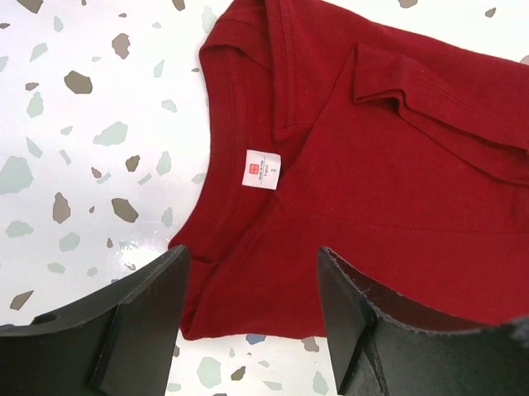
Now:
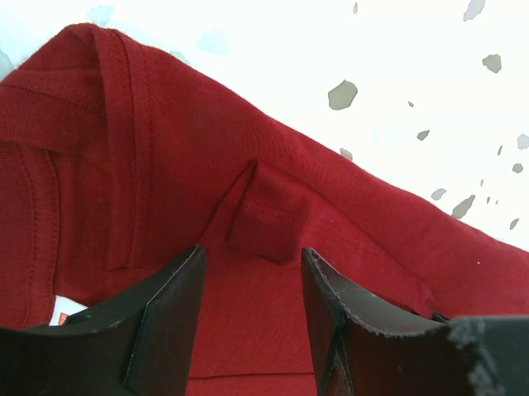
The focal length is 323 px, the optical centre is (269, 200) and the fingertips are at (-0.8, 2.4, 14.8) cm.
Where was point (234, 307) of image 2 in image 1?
[364, 156]
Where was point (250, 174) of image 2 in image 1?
[354, 51]
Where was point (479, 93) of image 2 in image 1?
out of view
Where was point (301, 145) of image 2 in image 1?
[388, 29]
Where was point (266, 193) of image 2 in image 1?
[370, 61]
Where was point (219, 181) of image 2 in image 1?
[336, 60]
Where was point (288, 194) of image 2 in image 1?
[383, 58]
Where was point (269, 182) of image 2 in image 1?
[368, 54]
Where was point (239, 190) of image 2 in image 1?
[351, 62]
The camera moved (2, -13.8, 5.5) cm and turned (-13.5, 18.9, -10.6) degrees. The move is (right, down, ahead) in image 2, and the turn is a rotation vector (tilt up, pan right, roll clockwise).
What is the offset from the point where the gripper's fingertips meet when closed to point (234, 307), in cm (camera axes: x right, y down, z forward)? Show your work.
Same point in image 1: (364, 156)
Lens distortion: small
Without the rotation = (364, 156) rotated by (13.5, -18.9, 10.6) degrees = (271, 87)
Shift in y = 87 - 307 = -220 px
Pixels from centre = 87 - 200 = -113 px
Depth = (focal length * move down - pixels from centre * move ahead) / shift = (323 * (-13.8) - (-113) * 5.5) / (-220) = (-4457.4 - (-621.5)) / (-220) = -3835.9 / (-220) = 17.4 cm
Right of the camera = (x - centre x) * depth / focal length = (234 - 269) * 17.4 / 323 = -1.9 cm
Down from the camera = (y - centre y) * depth / focal length = (307 - 200) * 17.4 / 323 = 5.8 cm
From the fingertips = (right, down, depth) - fingertips = (-1.9, 5.8, 17.4) - (-0.8, 2.4, 14.8) = (-1.1, 3.4, 2.6) cm
Would the fingertips close on that exact spot? no
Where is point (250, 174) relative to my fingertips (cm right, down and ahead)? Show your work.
Same point in image 1: (354, 51)
Lens distortion: small
Without the rotation = (354, 51) rotated by (13.5, -18.9, 10.6) degrees = (286, -33)
Shift in y = -33 - 174 = -207 px
Pixels from centre = -33 - 200 = -233 px
Depth = (focal length * move down - pixels from centre * move ahead) / shift = (323 * (-13.8) - (-233) * 5.5) / (-207) = (-4457.4 - (-1281.5)) / (-207) = -3175.9 / (-207) = 15.3 cm
Right of the camera = (x - centre x) * depth / focal length = (250 - 269) * 15.3 / 323 = -0.9 cm
Down from the camera = (y - centre y) * depth / focal length = (174 - 200) * 15.3 / 323 = -1.2 cm
From the fingertips = (right, down, depth) - fingertips = (-0.9, -1.2, 15.3) - (-0.8, 2.4, 14.8) = (-0.1, -3.6, 0.5) cm
Would the fingertips close on that exact spot? no
